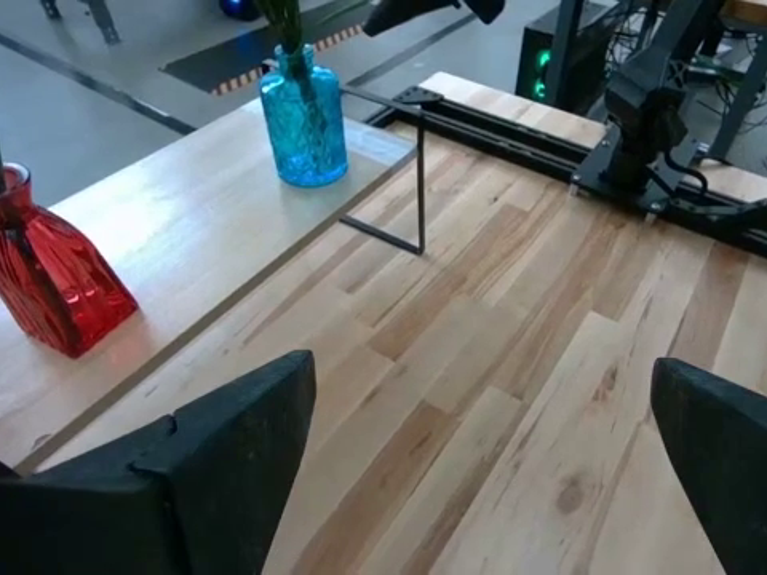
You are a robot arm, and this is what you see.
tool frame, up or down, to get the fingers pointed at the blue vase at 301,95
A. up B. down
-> A
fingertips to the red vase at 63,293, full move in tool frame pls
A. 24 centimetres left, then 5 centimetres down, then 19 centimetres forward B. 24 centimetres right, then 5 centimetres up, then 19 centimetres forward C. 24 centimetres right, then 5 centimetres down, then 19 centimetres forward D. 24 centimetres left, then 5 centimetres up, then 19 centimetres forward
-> A
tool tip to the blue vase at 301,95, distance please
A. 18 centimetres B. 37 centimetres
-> B
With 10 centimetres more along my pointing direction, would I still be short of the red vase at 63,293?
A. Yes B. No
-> A
